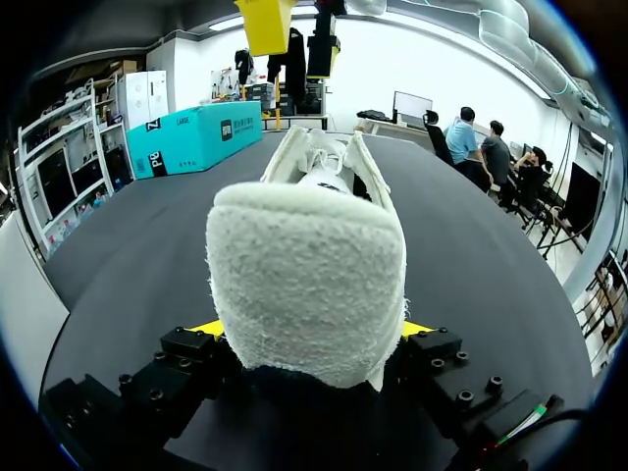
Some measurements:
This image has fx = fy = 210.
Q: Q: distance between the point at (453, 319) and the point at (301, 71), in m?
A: Roughly 2.384 m in a straight line.
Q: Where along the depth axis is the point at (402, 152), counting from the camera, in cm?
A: About 60.7 cm from the camera.
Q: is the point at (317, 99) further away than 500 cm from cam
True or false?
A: False.
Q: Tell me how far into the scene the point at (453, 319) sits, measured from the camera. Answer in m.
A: I'd estimate 0.133 m.
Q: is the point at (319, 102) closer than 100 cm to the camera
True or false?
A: False.
